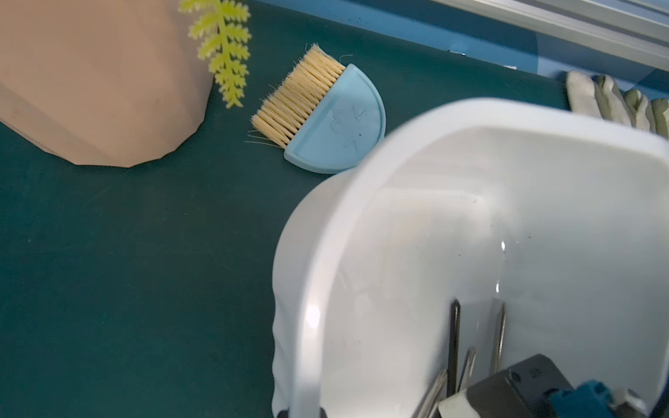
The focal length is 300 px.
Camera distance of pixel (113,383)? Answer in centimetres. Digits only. 15.9
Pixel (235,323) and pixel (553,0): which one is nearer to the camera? pixel (235,323)
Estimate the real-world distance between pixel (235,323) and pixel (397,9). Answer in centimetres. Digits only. 31.2
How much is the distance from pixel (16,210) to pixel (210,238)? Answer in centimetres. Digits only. 13.0
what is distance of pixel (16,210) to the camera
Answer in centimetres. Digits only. 17.8
